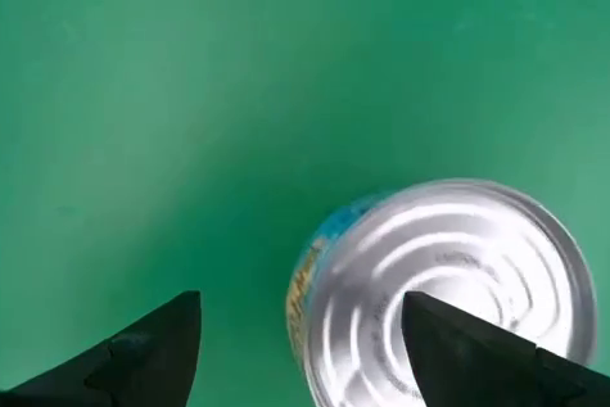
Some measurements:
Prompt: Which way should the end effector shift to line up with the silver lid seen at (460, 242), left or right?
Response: right

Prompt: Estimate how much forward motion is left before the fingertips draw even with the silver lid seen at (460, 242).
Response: 0.01 m ahead.

